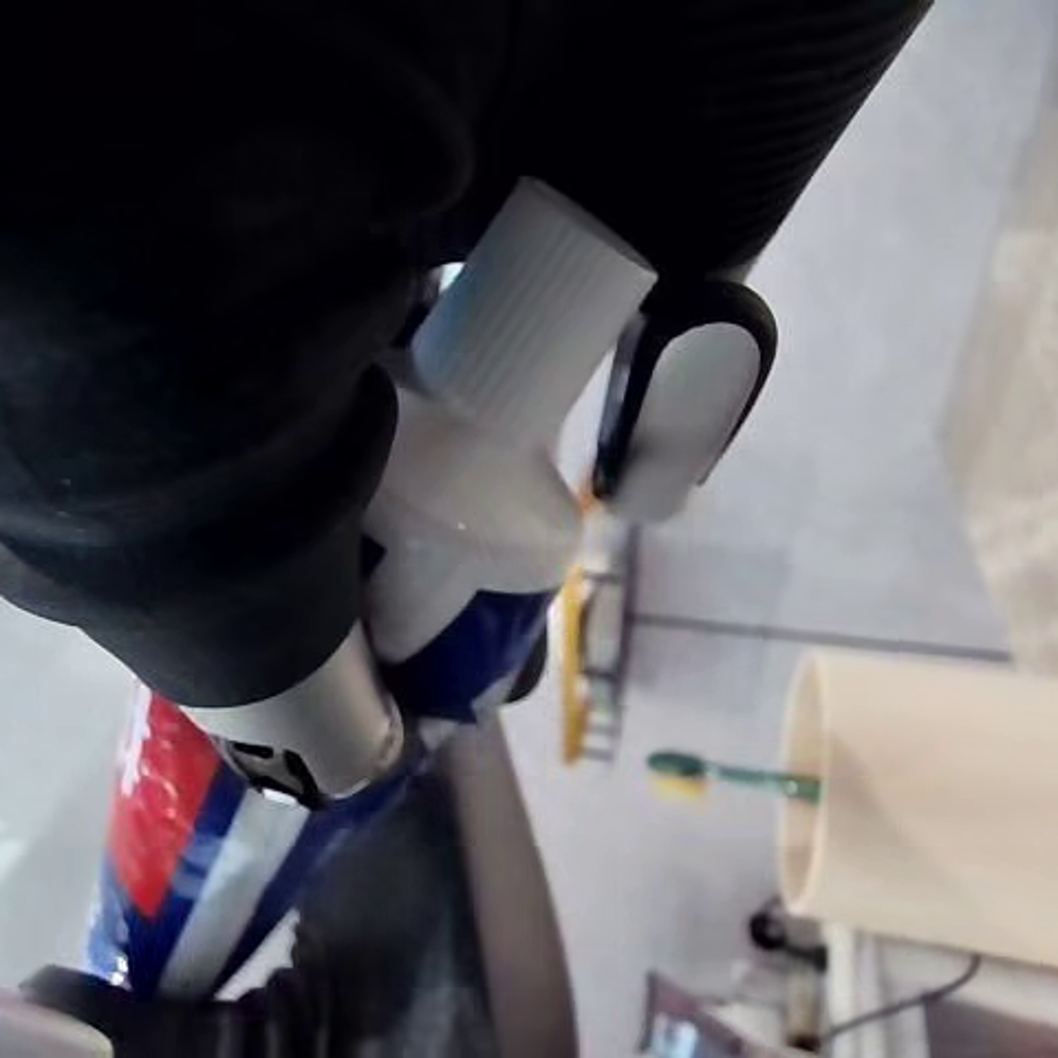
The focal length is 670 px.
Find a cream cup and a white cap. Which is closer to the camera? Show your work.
Cream cup: at (995, 823), depth ~ 18.4 cm
White cap: at (510, 364), depth ~ 8.5 cm
Compare the depths: 8.5 < 18.4
Answer: white cap
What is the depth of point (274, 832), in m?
0.115
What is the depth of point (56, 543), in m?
0.059
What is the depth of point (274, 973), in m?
0.158
